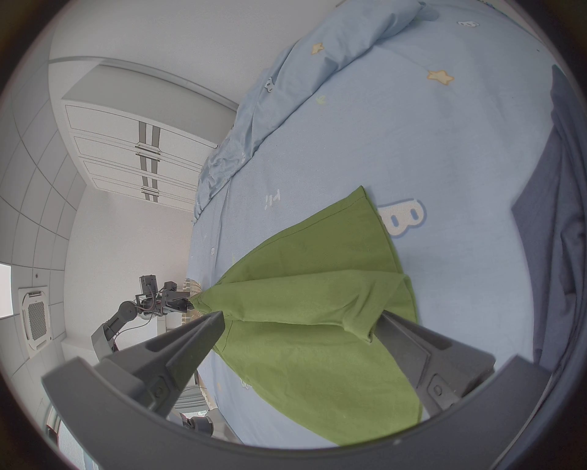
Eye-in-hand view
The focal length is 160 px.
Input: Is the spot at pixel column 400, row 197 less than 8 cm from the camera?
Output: no
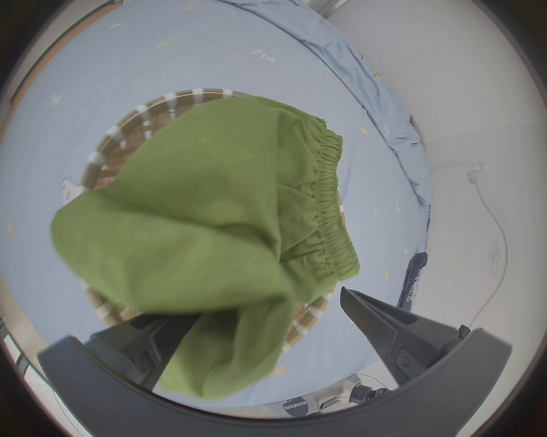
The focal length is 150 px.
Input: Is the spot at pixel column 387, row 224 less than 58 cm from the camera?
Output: yes
